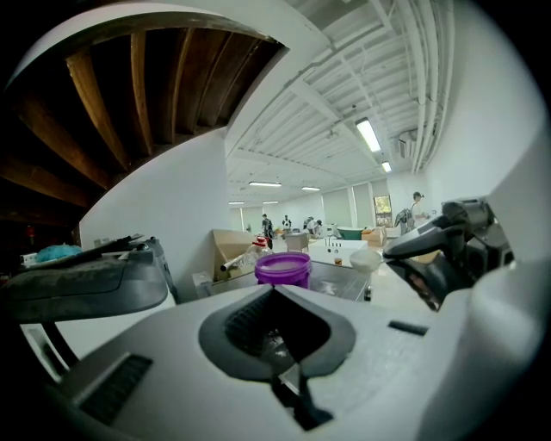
Question: Estimate depth: the surface at 325,199.
Answer: 5.70 m or so.

Question: Distance of the surface at 260,167 from the lens?
Answer: The camera is 3.24 m from the surface at 260,167.

Question: How far away does the surface at 203,231 sit from the point where this was shot?
Answer: 1.37 m.

Question: Distance of the surface at 203,231 relative to the surface at 260,167?
Answer: Best guess: 2.44 m.

Question: Which has the larger depth value, the surface at 365,125 or the surface at 391,195?
Answer: The surface at 391,195 lies farther out.

Question: Can you tell how much farther the camera is from the surface at 349,130 than from the surface at 359,280?
Answer: My estimate is 1.18 m.

Question: What is the direct line distance between the surface at 365,125 and the surface at 325,199?
Answer: Straight line: 4.59 m.

